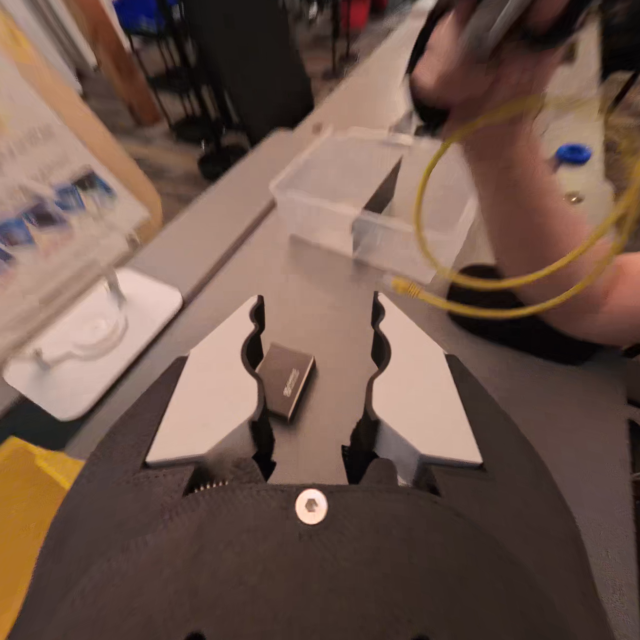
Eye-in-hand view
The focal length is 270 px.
point (225, 359) range from camera	9.0 cm.
measured distance point (225, 359) to point (420, 10)	200.6 cm.
point (279, 98) depth value	89.0 cm.
